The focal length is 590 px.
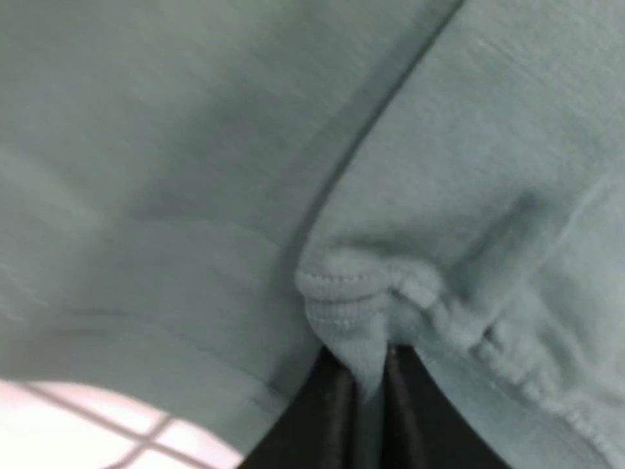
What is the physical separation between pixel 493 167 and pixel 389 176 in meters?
0.020

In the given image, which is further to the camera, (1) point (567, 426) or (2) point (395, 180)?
(1) point (567, 426)

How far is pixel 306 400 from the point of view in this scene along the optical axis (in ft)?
0.300

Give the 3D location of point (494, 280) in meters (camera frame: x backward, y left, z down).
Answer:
(-0.116, -0.037, 0.009)

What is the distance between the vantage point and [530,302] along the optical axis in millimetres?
120

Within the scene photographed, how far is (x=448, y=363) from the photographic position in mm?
125

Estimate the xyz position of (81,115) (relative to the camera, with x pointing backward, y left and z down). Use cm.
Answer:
(-10.3, 3.9, -2.0)

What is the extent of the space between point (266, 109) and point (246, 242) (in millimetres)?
27

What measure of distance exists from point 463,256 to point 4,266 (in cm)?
8.8

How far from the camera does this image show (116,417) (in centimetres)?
13.3

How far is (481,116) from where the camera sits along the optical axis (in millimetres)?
106

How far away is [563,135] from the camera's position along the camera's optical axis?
0.351 ft

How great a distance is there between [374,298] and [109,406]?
64mm

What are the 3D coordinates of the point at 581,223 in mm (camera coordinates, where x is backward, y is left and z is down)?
(-114, -53, -2)

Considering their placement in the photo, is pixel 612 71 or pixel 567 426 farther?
pixel 567 426

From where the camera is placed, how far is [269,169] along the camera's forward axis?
0.109 metres

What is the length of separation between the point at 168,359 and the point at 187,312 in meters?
0.011

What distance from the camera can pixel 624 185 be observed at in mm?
111

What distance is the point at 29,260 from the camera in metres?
0.114

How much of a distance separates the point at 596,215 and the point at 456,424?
0.055 metres

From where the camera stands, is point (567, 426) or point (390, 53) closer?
point (390, 53)
